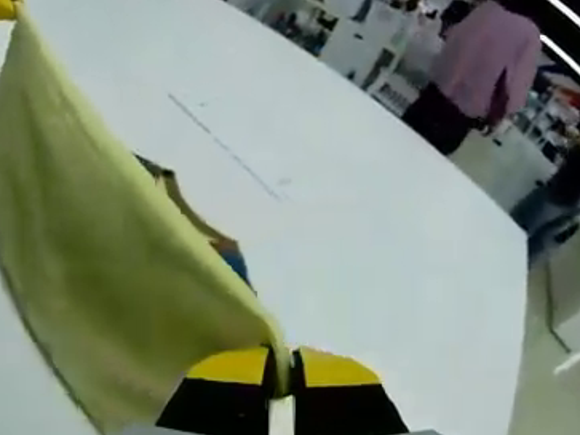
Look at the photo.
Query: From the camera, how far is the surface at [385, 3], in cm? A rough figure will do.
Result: roughly 199 cm
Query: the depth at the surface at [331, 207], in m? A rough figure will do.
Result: roughly 0.50 m
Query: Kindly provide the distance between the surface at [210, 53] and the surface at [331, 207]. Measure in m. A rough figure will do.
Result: roughly 0.47 m
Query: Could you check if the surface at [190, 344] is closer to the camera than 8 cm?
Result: nope
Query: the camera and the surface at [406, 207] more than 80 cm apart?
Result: nope
